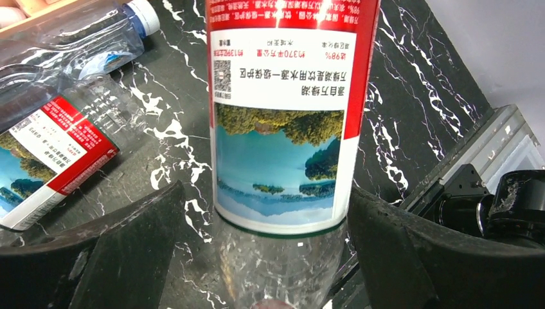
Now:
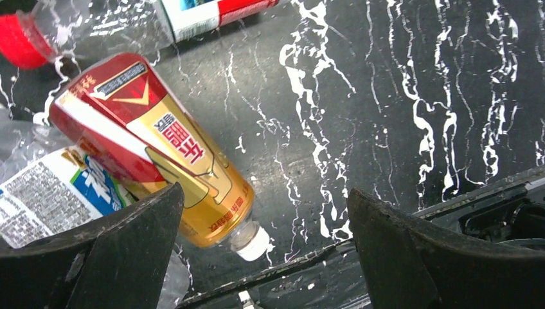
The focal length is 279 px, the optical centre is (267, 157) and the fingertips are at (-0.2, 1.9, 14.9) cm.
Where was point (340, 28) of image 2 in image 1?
[201, 132]
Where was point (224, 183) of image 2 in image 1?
out of view
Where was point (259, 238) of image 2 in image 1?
out of view
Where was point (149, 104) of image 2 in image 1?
out of view
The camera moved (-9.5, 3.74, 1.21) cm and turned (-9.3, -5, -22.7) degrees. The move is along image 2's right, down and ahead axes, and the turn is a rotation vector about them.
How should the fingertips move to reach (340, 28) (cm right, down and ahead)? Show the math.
In image 1: (201, 132)
Lens distortion: small
Without the rotation = (201, 132) rotated by (9.3, 5, 22.7) degrees = (248, 68)
Disparity in x = 248 - 340 = -92 px
Pixels from centre = 248 - 267 = -19 px
Depth = (focal length * move right - pixels from centre * move ahead) / disparity = (279 * (-9.5) - (-19) * 1.21) / (-92) = (-2650.5 - (-22.99)) / (-92) = -2627.51 / (-92) = 28.6 cm
Right of the camera = (x - centre x) * depth / focal length = (340 - 267) * 28.6 / 279 = 7.5 cm
Down from the camera = (y - centre y) * depth / focal length = (28 - 157) * 28.6 / 279 = -13.2 cm
Offset = (right, down, depth) - fingertips = (7.5, -13.2, 28.6) - (-0.2, 1.9, 14.9) = (7.7, -15.1, 13.7) cm
Between the fingers? no
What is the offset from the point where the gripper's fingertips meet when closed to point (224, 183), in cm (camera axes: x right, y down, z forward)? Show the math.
In image 1: out of view, so can't triangulate
Depth by eye ≈ 20.2 cm
Right of the camera = (x - centre x) * depth / focal length = (224 - 267) * 20.2 / 279 = -3.1 cm
Down from the camera = (y - centre y) * depth / focal length = (183 - 157) * 20.2 / 279 = 1.9 cm
Offset = (right, down, depth) - fingertips = (-3.1, 1.9, 20.2) - (-0.2, 1.9, 14.9) = (-2.9, 0.0, 5.3) cm
Between the fingers? no
